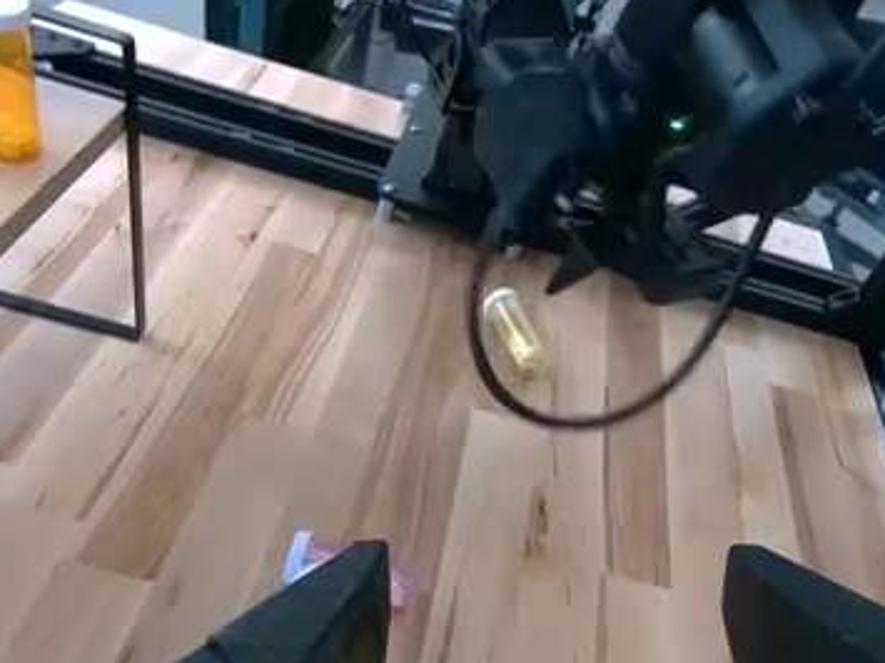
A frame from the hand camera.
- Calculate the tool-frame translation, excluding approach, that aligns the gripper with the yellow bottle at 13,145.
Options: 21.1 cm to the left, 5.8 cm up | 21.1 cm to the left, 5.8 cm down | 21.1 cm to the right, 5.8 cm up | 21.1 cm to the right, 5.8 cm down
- 21.1 cm to the left, 5.8 cm up
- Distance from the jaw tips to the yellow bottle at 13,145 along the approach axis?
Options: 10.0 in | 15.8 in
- 10.0 in
